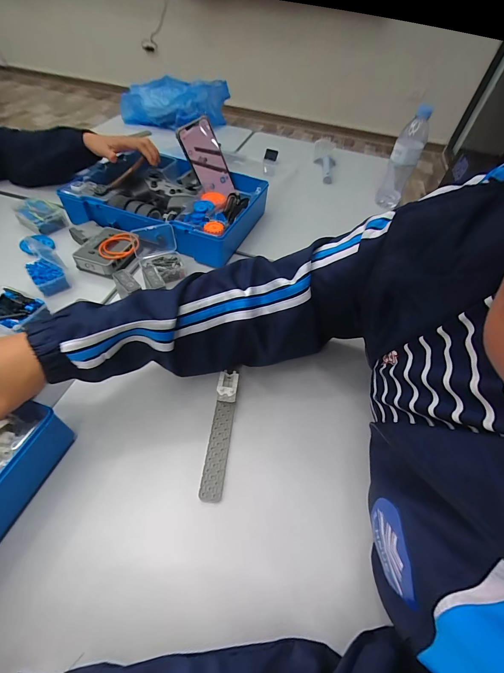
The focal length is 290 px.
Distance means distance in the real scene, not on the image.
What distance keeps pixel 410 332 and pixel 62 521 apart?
0.40 metres

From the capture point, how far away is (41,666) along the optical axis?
251 mm

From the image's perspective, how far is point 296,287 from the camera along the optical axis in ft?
1.03

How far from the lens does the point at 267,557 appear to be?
306 mm

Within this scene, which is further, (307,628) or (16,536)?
(16,536)

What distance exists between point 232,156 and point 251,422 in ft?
2.70

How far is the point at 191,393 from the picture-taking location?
0.40m

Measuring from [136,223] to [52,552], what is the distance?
0.51 metres

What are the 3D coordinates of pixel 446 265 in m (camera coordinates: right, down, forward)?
(0.148, -0.054, 0.224)

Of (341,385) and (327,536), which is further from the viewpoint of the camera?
(341,385)

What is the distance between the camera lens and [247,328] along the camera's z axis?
0.35 metres

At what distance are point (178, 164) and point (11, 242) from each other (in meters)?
0.40

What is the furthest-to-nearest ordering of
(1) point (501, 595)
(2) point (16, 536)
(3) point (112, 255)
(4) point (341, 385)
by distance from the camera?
(3) point (112, 255) → (4) point (341, 385) → (2) point (16, 536) → (1) point (501, 595)

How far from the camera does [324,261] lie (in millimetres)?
314

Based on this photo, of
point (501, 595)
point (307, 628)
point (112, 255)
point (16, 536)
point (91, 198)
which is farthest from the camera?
point (91, 198)

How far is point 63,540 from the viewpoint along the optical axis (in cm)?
30.3

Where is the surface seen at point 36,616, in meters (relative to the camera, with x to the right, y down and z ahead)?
(-0.195, 0.253, 0.266)

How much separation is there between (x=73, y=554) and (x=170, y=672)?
15.8 cm

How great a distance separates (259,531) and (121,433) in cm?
20.2

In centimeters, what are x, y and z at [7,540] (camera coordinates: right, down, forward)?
(-24.6, 20.5, 29.5)

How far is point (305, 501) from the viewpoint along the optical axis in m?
0.34

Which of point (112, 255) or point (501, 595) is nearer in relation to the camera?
point (501, 595)

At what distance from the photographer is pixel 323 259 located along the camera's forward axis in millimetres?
315
